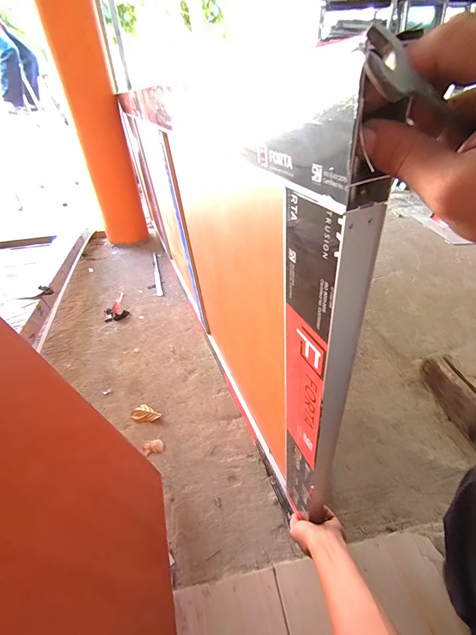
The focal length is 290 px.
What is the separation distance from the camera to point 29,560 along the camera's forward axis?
30.9 cm

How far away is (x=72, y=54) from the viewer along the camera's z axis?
1.298 metres

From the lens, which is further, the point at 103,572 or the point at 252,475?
the point at 252,475

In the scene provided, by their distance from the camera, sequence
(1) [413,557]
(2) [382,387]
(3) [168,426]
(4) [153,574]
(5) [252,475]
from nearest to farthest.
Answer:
1. (4) [153,574]
2. (1) [413,557]
3. (5) [252,475]
4. (3) [168,426]
5. (2) [382,387]

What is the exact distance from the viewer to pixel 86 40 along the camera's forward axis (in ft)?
4.247

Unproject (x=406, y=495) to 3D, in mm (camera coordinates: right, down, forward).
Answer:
(401, 422, 697)

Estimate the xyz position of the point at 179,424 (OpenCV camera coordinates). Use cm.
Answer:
(-17.0, 31.4, 85.7)

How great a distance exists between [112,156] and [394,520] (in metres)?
1.957

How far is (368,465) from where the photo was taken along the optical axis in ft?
2.478

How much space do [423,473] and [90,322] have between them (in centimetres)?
126.7

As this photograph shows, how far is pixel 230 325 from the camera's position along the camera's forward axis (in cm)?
73.8

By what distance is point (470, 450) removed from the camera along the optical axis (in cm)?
77.9

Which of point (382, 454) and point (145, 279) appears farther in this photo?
point (145, 279)

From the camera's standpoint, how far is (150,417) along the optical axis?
865mm

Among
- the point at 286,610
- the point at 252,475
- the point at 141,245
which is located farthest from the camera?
the point at 141,245

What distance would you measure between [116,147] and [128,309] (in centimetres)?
97.0

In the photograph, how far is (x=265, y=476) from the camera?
2.429 feet

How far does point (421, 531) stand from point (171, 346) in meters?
0.887

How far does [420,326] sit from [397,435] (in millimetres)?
591

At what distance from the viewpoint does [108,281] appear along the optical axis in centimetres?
152.3

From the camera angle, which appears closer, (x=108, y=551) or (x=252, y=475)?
(x=108, y=551)

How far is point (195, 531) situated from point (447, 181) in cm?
76.4

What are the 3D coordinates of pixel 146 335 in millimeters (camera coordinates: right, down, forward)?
(-368, 73, 1174)
